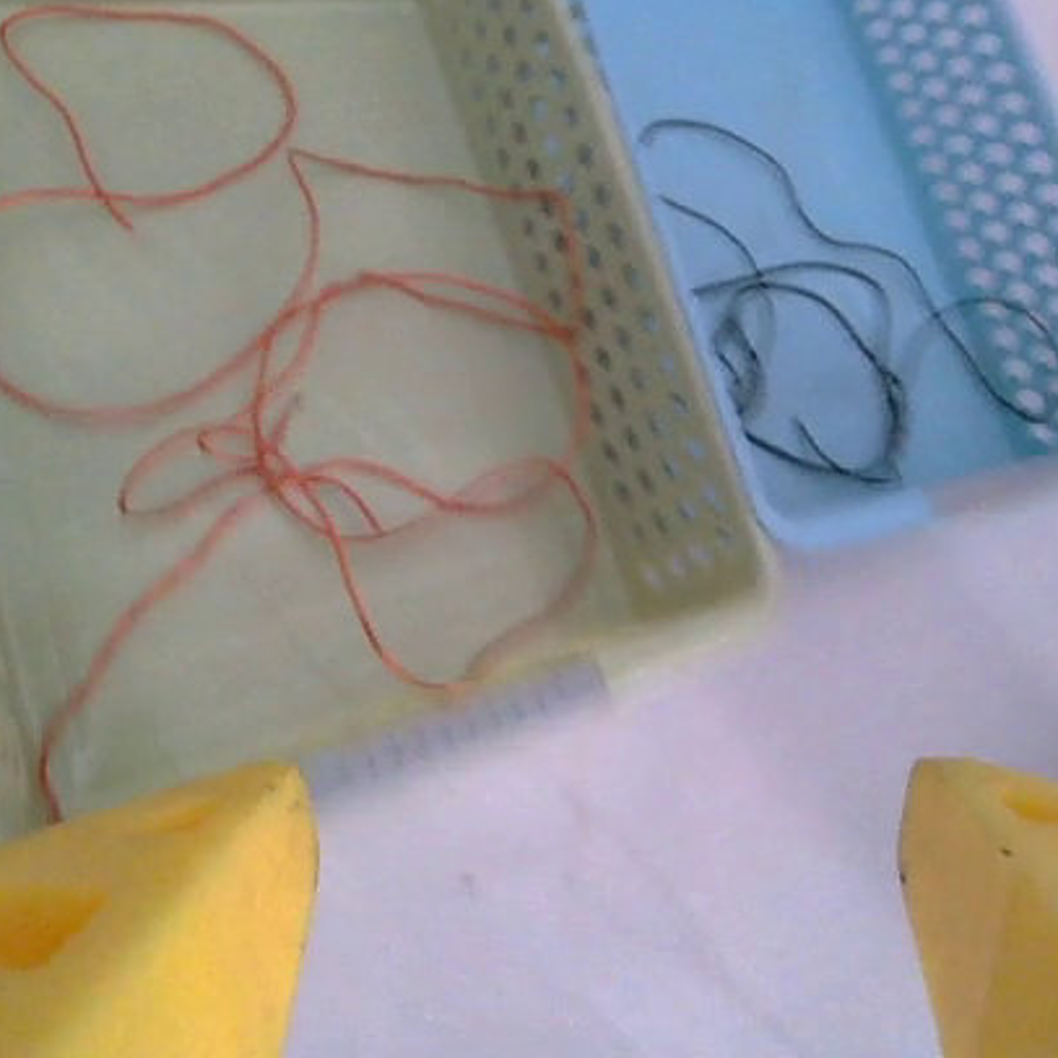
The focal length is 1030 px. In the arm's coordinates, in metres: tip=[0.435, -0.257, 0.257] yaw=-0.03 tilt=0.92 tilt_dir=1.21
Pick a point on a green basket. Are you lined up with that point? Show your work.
Green basket: at (656, 422)
Where the gripper would land if it went straight down: (288, 852)
Offset right in the picture ≈ 0.095 m
Offset up in the picture ≈ 0.128 m
Picture right, in the arm's axes = (cos(yaw), sin(yaw)) = (cos(-0.03), sin(-0.03)) = (1.000, -0.030)
Picture up, in the arm's axes = (-sin(yaw), cos(yaw)) = (0.030, 1.000)
Move = offset right × picture right + offset up × picture up = 0.095 × (1.000, -0.030) + 0.128 × (0.030, 1.000) = (0.099, 0.125) m
Goal = tip + move = (0.435, -0.257) + (0.099, 0.125) = (0.534, -0.132) m
Distance to move = √(0.099² + 0.125²) = 0.159 m
Lined up (within 0.02 m)? 0.159 ≥ 0.02, so no
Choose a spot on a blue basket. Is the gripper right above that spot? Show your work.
Blue basket: at (1007, 149)
Where the gripper would land if it went straight down: (288, 852)
Offset right in the picture ≈ 0.265 m
Offset up in the picture ≈ 0.281 m
Picture right, in the arm's axes = (cos(yaw), sin(yaw)) = (cos(-0.03), sin(-0.03)) = (1.000, -0.030)
Picture up, in the arm's axes = (-sin(yaw), cos(yaw)) = (0.030, 1.000)
Move = offset right × picture right + offset up × picture up = 0.265 × (1.000, -0.030) + 0.281 × (0.030, 1.000) = (0.273, 0.273) m
Goal = tip + move = (0.435, -0.257) + (0.273, 0.273) = (0.708, 0.016) m
Distance to move = √(0.273² + 0.273²) = 0.386 m
Lined up (within 0.02 m)? 0.386 ≥ 0.02, so no
